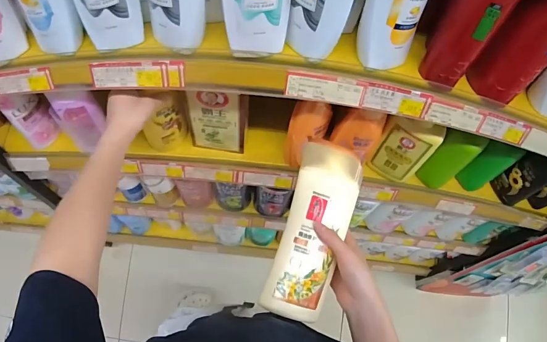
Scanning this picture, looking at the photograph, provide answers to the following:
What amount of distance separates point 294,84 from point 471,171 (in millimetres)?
413

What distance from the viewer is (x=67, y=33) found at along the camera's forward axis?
1.206ft

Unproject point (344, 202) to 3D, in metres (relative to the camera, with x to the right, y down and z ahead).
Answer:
(0.086, 0.036, 0.450)

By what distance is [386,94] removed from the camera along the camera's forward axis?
419 millimetres

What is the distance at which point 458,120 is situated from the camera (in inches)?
16.93

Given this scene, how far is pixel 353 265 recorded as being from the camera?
1.366ft

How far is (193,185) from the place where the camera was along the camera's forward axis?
0.813m

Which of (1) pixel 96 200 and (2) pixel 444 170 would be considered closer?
(1) pixel 96 200

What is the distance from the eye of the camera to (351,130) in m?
0.537

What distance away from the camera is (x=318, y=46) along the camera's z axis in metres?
0.390

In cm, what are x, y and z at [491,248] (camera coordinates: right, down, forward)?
(61.5, 17.6, 91.1)

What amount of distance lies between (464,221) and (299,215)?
0.546 meters

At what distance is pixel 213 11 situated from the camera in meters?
0.397

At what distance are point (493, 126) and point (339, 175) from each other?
219 millimetres

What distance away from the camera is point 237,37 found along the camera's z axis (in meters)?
0.373

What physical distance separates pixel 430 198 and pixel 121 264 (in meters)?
1.102

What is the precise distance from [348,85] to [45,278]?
1.177 feet

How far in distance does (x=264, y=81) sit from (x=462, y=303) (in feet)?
4.603

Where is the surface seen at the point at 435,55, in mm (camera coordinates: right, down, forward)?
(182, -136, 386)
